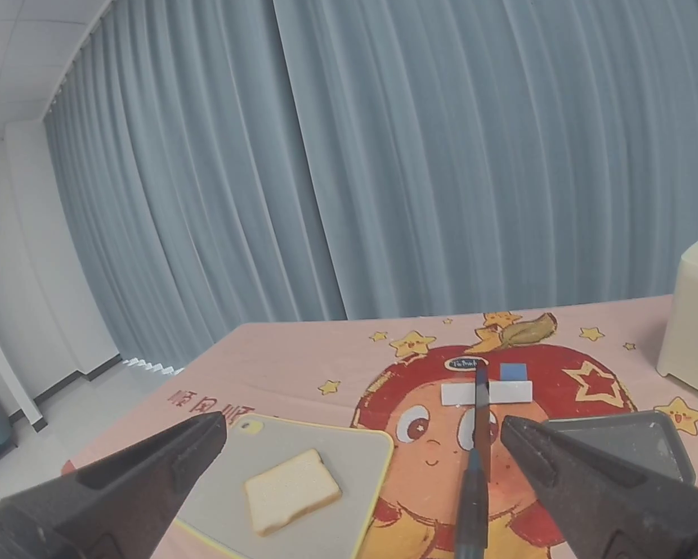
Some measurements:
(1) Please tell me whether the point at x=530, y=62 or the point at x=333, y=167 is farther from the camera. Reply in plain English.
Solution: The point at x=333, y=167 is the farther one.
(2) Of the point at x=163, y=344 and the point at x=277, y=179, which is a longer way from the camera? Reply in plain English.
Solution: The farther one is the point at x=163, y=344.
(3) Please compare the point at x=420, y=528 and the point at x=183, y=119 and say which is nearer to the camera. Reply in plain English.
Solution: It's the point at x=420, y=528.
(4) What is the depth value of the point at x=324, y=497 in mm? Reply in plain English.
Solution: Around 260 mm.
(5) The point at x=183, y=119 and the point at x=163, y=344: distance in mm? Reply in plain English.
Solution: Straight line: 1752 mm.
